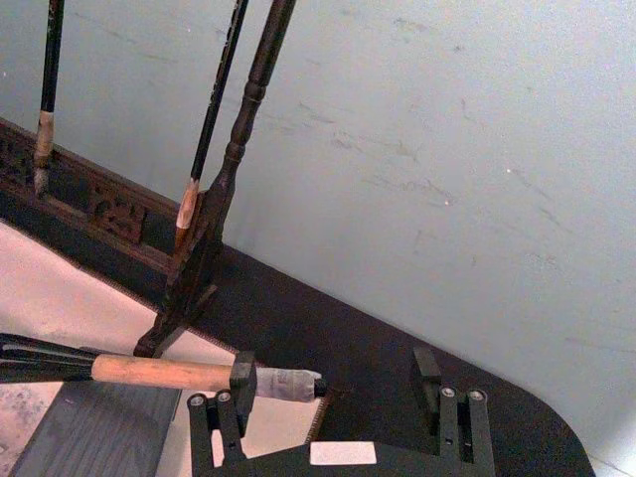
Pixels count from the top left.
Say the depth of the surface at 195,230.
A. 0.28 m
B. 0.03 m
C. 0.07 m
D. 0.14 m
A
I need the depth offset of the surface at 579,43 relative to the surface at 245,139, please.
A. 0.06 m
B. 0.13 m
A
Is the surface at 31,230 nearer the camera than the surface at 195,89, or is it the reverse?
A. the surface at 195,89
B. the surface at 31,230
B
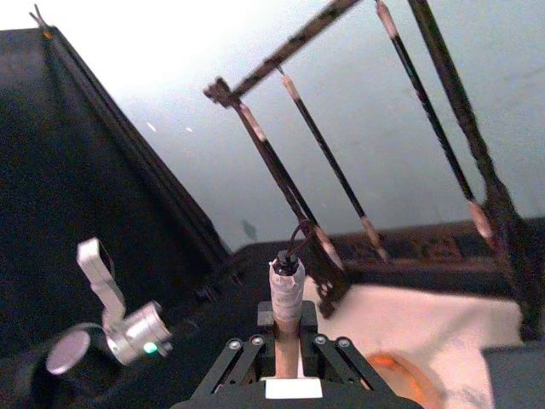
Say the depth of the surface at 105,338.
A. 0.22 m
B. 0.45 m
B
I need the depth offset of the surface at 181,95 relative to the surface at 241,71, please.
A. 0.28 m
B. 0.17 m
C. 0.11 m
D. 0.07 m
B
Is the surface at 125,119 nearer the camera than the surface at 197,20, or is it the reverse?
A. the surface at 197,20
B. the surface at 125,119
A
